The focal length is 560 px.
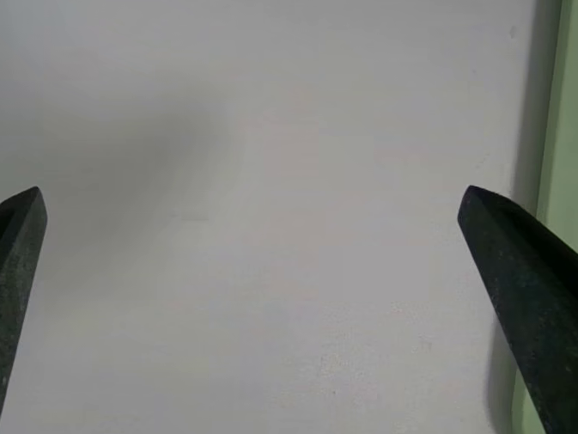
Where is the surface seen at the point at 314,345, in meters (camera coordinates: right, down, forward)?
(0.010, 0.056, 0.248)

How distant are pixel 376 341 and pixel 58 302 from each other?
14.0 centimetres

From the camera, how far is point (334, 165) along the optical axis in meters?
0.255

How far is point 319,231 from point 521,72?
4.75 inches

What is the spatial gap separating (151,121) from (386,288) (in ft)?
0.419

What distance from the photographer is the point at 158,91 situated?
9.48 inches

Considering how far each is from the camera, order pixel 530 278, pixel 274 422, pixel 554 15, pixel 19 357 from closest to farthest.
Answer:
pixel 530 278
pixel 19 357
pixel 274 422
pixel 554 15

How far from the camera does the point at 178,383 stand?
23.5 cm

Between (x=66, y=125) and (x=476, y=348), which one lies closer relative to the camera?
(x=66, y=125)

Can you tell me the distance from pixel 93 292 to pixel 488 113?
19.6 cm

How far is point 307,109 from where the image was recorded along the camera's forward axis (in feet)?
0.833

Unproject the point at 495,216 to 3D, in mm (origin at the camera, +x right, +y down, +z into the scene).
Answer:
(40, 0, 117)

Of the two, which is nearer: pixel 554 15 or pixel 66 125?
pixel 66 125

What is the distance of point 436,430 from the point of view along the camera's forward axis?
0.256 m

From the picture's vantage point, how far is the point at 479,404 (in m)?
0.261

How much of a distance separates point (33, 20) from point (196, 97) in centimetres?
8.1

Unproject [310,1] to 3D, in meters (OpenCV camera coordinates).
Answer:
(0.009, -0.098, 0.258)

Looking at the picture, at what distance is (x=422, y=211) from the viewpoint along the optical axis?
261mm

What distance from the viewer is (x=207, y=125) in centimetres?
24.4

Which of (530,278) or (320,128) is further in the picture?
(320,128)

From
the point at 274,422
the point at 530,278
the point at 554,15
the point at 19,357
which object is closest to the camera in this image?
the point at 530,278

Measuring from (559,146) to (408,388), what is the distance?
13.0 centimetres

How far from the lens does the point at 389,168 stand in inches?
10.21
